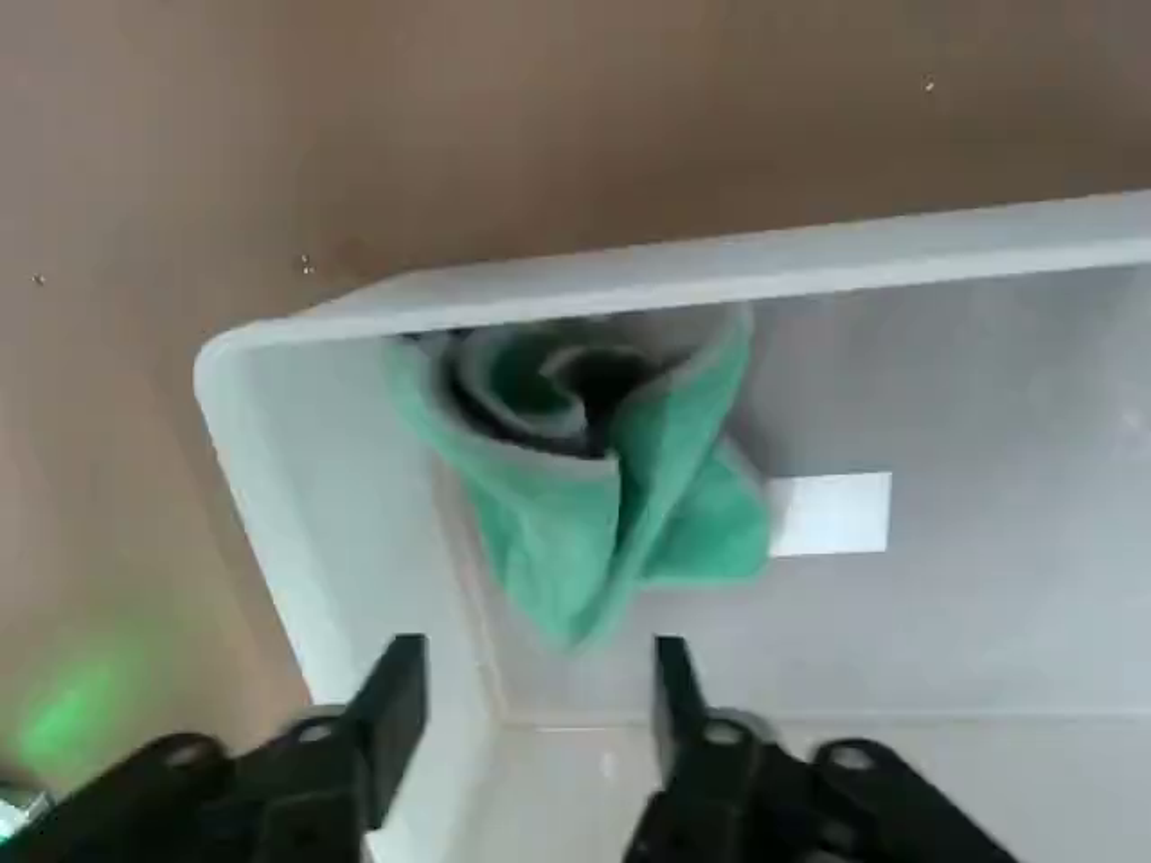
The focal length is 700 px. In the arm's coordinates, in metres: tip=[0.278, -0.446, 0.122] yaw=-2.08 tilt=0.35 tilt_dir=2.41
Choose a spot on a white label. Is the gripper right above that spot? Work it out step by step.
White label: at (831, 515)
Spot straight below the gripper: (572, 506)
Offset right in the picture: about 0.096 m
Offset up in the picture: about -0.035 m
Picture right, in the arm's axes = (cos(yaw), sin(yaw)) = (cos(-2.08), sin(-2.08)) = (-0.487, -0.873)
Picture up, in the arm's axes = (-sin(yaw), cos(yaw)) = (0.873, -0.487)
Move = offset right * picture right + offset up * picture up = 0.096 * (-0.487, -0.873) + (-0.035) * (0.873, -0.487) = (-0.077, -0.067) m
Target = tip + move = (0.278, -0.446) + (-0.077, -0.067) = (0.201, -0.513) m
Length of the move = sqrt((-0.077)^2 + (-0.067)^2) = 0.102 m
Lined up (within 0.02 m)? 0.102 >= 0.02, so no
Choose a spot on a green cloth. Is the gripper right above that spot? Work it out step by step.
Green cloth: at (621, 488)
Spot straight below the gripper: (572, 506)
Offset right in the picture: about 0.014 m
Offset up in the picture: about -0.003 m
Picture right, in the arm's axes = (cos(yaw), sin(yaw)) = (cos(-2.08), sin(-2.08)) = (-0.487, -0.873)
Picture up, in the arm's axes = (-sin(yaw), cos(yaw)) = (0.873, -0.487)
Move = offset right * picture right + offset up * picture up = 0.014 * (-0.487, -0.873) + (-0.003) * (0.873, -0.487) = (-0.009, -0.011) m
Target = tip + move = (0.278, -0.446) + (-0.009, -0.011) = (0.269, -0.457) m
Length of the move = sqrt((-0.009)^2 + (-0.011)^2) = 0.014 m
Lined up (within 0.02 m)? 0.014 < 0.02, so yes
